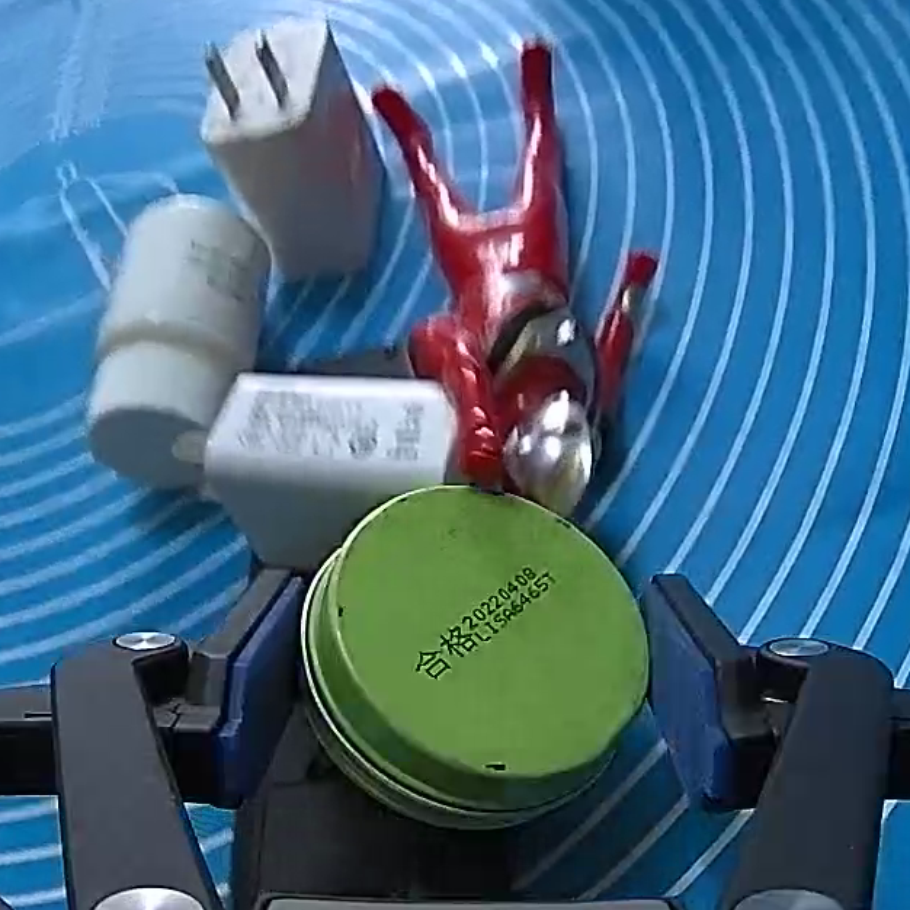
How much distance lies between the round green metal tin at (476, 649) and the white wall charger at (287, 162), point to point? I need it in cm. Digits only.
15.5

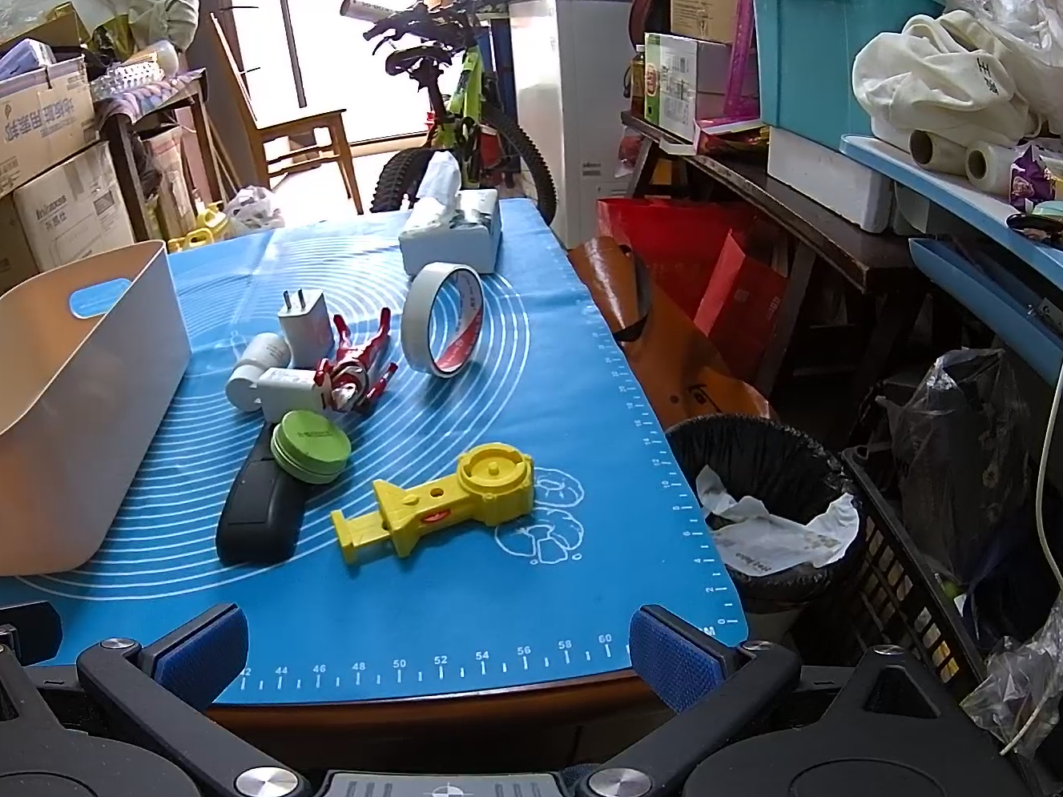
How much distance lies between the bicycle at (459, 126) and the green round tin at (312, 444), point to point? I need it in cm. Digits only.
103.5

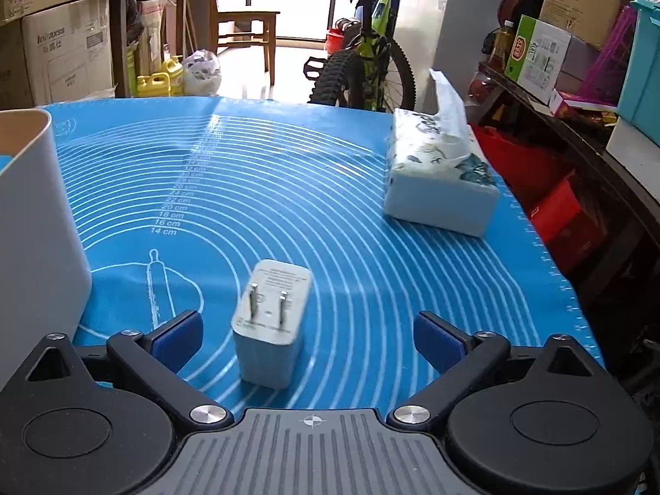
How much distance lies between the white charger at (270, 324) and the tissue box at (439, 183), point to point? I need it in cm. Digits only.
17.6

